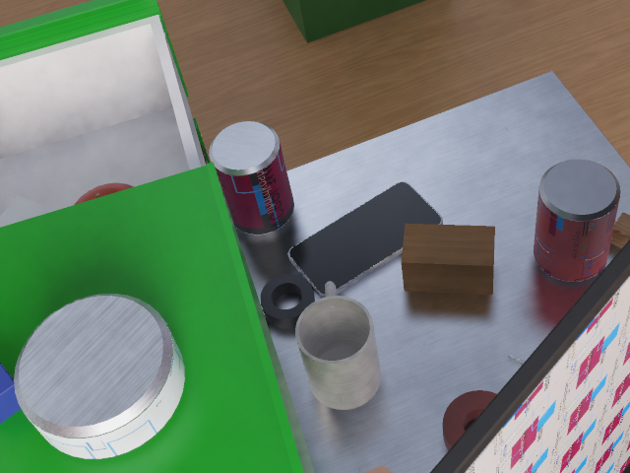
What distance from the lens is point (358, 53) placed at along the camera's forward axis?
2.164 meters

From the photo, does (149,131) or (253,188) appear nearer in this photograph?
(149,131)

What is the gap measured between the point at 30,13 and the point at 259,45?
63.0 centimetres

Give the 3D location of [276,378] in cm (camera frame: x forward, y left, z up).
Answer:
(51.2, 2.1, -7.7)

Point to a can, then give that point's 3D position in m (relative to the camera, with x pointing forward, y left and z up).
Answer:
(99, 375), at (0.488, 0.110, -0.071)

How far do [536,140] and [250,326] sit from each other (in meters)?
0.631

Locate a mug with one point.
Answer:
[336, 340]

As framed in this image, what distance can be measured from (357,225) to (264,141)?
0.456ft

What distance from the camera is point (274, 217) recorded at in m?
1.024

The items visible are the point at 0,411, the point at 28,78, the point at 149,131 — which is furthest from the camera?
the point at 149,131

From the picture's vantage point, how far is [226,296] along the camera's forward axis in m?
0.549

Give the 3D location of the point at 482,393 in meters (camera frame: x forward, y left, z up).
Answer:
(0.880, -0.155, -0.145)

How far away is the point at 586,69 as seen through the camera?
6.703 ft

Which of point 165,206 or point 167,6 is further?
point 167,6

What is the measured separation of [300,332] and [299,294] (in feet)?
0.400

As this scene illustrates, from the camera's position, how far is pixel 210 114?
211.1cm

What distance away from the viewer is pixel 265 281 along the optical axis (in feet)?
3.311

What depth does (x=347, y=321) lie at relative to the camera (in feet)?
2.973

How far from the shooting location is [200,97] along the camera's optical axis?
2.148 m
